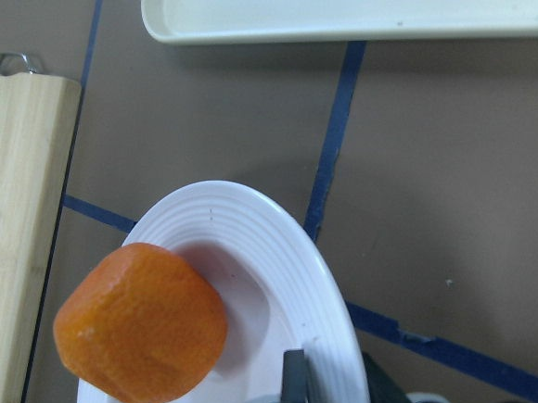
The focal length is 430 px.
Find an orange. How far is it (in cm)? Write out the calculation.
Location: (141, 328)
Endpoints: (85, 278), (200, 380)
Size in the image = √((200 - 85)² + (380 - 278)²) = 154 px
Real size ≈ 6.6 cm
Distance from the camera = focal length × real size / size in the image = 430 × 6.6 / 154 = 18.4 cm
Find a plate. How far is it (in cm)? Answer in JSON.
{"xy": [273, 280], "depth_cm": 15.3}
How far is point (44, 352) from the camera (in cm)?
34.8
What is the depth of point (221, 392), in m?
0.205
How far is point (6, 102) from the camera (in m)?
0.386
